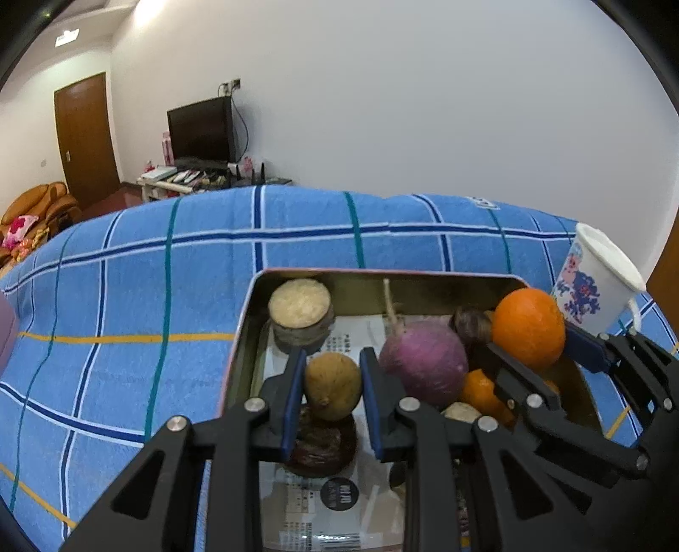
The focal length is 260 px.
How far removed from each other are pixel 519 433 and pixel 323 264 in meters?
0.168

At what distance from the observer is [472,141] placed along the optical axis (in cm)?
82.9

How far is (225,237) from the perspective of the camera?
0.633 ft

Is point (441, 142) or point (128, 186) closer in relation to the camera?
point (441, 142)

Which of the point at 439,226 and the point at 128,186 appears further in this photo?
the point at 128,186

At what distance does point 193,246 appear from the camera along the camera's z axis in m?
0.187

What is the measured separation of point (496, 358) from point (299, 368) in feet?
0.315

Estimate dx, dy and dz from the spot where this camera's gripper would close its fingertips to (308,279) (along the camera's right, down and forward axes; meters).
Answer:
(-0.015, -0.042, 0.031)

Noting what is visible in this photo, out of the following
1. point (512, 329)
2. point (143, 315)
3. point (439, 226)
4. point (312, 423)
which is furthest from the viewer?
point (439, 226)

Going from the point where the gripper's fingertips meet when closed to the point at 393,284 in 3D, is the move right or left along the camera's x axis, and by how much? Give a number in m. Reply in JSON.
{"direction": "right", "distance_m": 0.041}

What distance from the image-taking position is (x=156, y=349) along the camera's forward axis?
15.8 cm

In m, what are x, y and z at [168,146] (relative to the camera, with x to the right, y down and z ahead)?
(-1.388, -1.217, 1.623)

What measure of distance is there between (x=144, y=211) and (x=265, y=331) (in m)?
0.172

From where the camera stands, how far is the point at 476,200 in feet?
0.797

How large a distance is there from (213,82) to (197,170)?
0.675m

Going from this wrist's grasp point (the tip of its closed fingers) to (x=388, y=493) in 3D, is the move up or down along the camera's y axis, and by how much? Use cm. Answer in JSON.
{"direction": "down", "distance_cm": 7.0}

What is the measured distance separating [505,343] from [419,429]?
10.5cm

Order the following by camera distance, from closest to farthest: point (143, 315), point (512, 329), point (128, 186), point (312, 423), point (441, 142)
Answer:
point (312, 423) → point (512, 329) → point (143, 315) → point (441, 142) → point (128, 186)

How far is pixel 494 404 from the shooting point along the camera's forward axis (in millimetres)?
109

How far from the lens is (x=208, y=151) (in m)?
1.415

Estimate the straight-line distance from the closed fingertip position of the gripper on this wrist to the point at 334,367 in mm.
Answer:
26

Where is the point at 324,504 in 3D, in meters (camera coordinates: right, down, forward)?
(-0.004, 0.107, 0.097)

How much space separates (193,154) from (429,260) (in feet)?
6.376

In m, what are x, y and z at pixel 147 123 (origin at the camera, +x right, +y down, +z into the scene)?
(-1.965, -1.778, 1.793)

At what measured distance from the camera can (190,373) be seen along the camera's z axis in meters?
0.148

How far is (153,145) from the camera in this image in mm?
1937

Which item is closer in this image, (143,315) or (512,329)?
(512,329)
